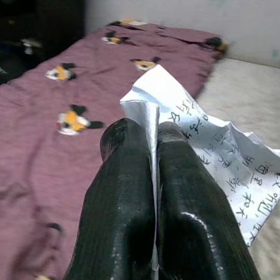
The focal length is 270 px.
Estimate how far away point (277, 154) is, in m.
0.11
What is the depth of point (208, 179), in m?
0.06
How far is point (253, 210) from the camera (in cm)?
11.2
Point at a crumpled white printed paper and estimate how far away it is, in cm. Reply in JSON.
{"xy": [210, 146], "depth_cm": 11.5}
